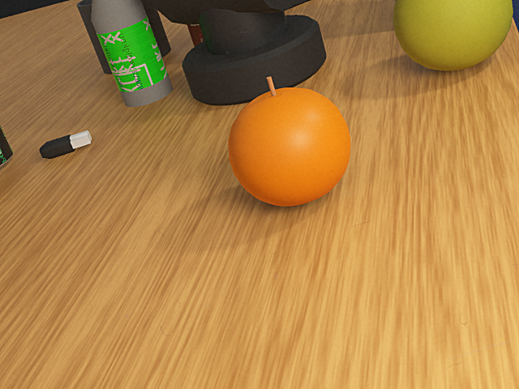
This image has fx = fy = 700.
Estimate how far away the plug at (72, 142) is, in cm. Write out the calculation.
True size ≈ 4.2 cm
Edge pixels: (41, 153), (90, 136)
Size in the image = √((90 − 41)² + (153 − 136)²) = 52 px
Distance from the camera = focal length × true size / size in the image = 700 × 4.2 / 52 = 56.5 cm
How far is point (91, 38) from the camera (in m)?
0.753
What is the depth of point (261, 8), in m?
0.530
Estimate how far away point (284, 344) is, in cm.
28.6
